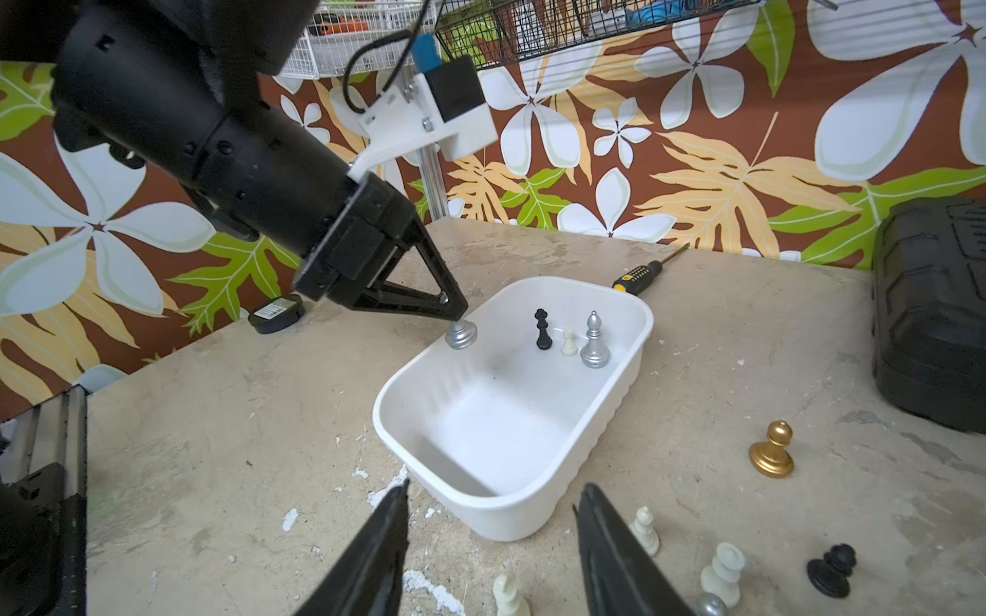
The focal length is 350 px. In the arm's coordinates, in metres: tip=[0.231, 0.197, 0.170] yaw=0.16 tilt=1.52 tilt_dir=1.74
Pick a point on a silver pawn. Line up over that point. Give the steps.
Silver pawn: at (460, 337)
Going straight down, the gripper lands: below the image
Offset right in the image ≈ -0.033 m
Offset up in the image ≈ 0.157 m
Image right, in the arm's axes = (cos(yaw), sin(yaw)) = (cos(0.16), sin(0.16)) = (0.987, 0.159)
Image up, in the arm's axes = (-sin(yaw), cos(yaw)) = (-0.159, 0.987)
Move = offset right * image right + offset up * image up = -0.033 * (0.987, 0.159) + 0.157 * (-0.159, 0.987) = (-0.058, 0.150) m
Goal = tip + move = (0.231, 0.197) + (-0.058, 0.150) = (0.173, 0.347) m
Distance to move = sqrt((-0.058)^2 + 0.150^2) = 0.161 m
Already lined up (within 0.02 m)? 0.161 >= 0.02, so no
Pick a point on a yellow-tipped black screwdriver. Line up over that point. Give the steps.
Yellow-tipped black screwdriver: at (637, 277)
Going straight down, the gripper lands: below the image
Offset right in the image ≈ 0.165 m
Offset up in the image ≈ 0.343 m
Image right, in the arm's axes = (cos(yaw), sin(yaw)) = (cos(0.16), sin(0.16)) = (0.987, 0.159)
Image up, in the arm's axes = (-sin(yaw), cos(yaw)) = (-0.159, 0.987)
Move = offset right * image right + offset up * image up = 0.165 * (0.987, 0.159) + 0.343 * (-0.159, 0.987) = (0.108, 0.365) m
Goal = tip + move = (0.231, 0.197) + (0.108, 0.365) = (0.339, 0.562) m
Distance to move = sqrt(0.108^2 + 0.365^2) = 0.381 m
Already lined up (within 0.02 m)? 0.381 >= 0.02, so no
